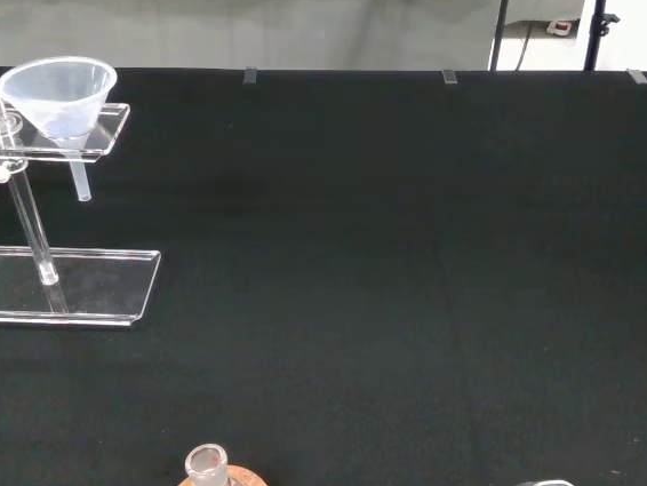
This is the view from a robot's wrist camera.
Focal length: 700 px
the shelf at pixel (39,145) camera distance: 55.6 cm.
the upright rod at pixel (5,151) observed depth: 55.3 cm.
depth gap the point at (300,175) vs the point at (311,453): 28.6 cm.
